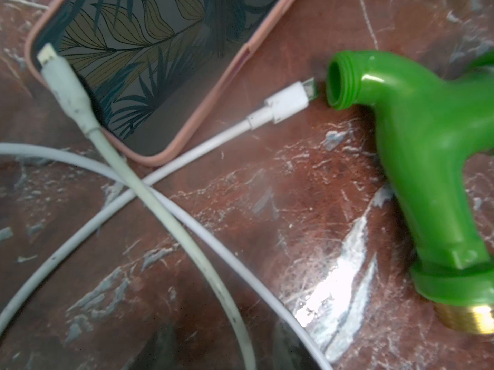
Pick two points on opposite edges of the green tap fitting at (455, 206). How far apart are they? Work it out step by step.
Real size: about 8.5 cm
Opposite edges: (442, 80), (469, 331)
Apparent size = sqrt((469 - 442)^2 + (331 - 80)^2) = 252 px
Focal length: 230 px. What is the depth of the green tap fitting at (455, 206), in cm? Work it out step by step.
Depth = focal length * real size / apparent size = 230 * 8.5 / 252 = 7.8 cm
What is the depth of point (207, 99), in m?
0.094
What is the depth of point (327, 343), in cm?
10.0
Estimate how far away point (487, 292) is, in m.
0.077
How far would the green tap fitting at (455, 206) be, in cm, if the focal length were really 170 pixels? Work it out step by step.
Depth = focal length * real size / apparent size = 170 * 8.5 / 252 = 5.7 cm
